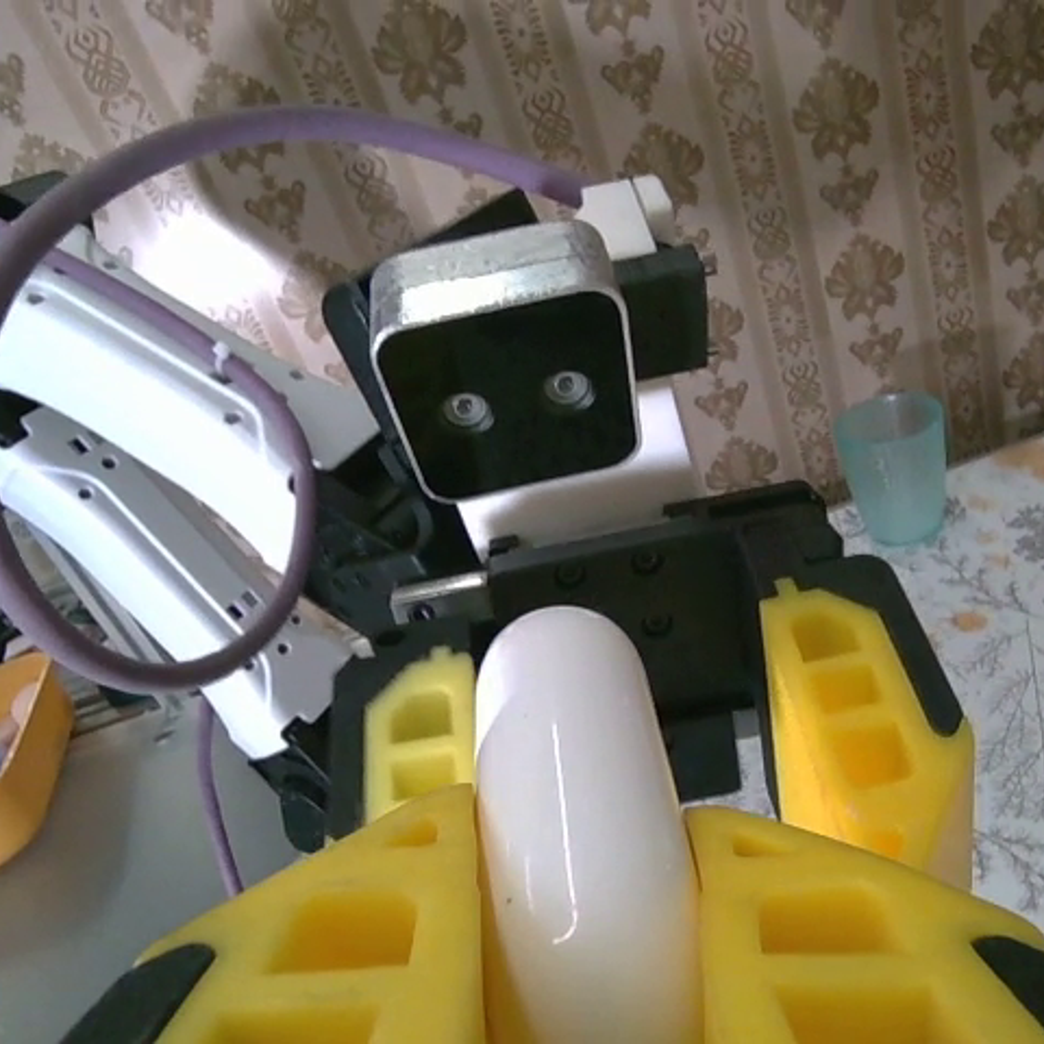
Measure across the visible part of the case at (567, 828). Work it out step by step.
Real size ≈ 1.9 cm
Endpoints: (479, 833), (683, 822)
Apparent size = √((683 − 479)² + (833 − 822)²) = 204 px
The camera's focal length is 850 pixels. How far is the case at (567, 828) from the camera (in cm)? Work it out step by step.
Distance = focal length × real size ÷ apparent size = 850 × 1.9 ÷ 204 = 7.9 cm
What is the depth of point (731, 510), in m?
0.185
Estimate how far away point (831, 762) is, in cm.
13.1
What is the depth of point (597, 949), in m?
0.066
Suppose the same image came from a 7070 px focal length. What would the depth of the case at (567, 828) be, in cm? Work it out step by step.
Distance = focal length × real size ÷ apparent size = 7070 × 1.9 ÷ 204 = 65.8 cm
